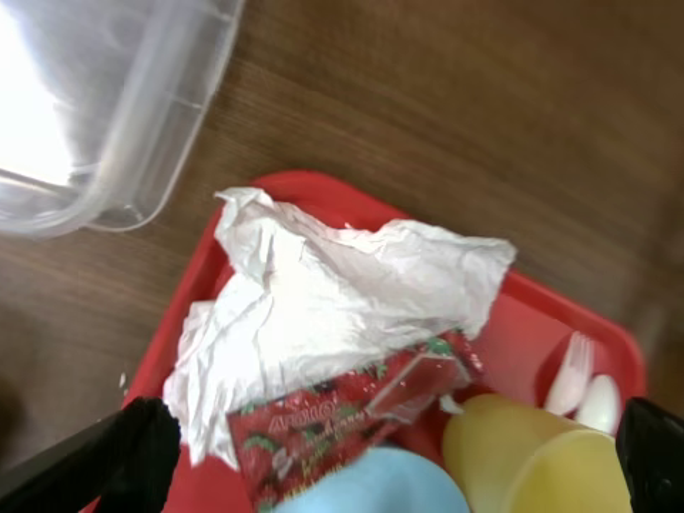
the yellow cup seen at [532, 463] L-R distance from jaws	right 0.060 meters
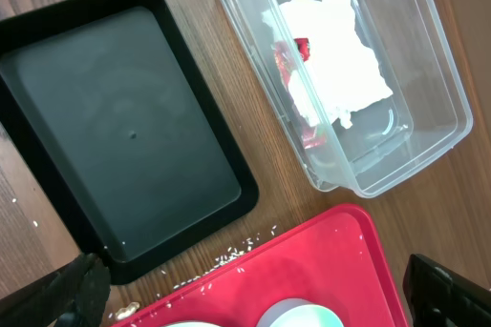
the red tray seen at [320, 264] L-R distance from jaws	right 0.087 meters
